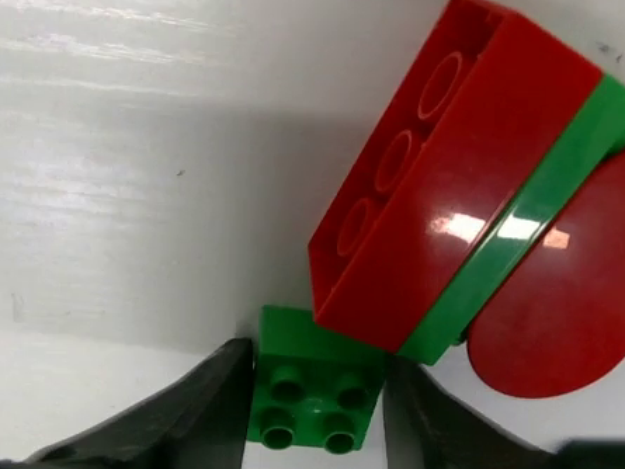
If depth is the z coordinate along the optical axis, pointing away from the lens, is the depth of the small green lego at [319, 379] higher than that of the red lego at [492, 90]?
=> yes
Looking from the camera, should the label 'the small green lego at [319, 379] is on the left of the red lego at [492, 90]' be rejected?
=> no
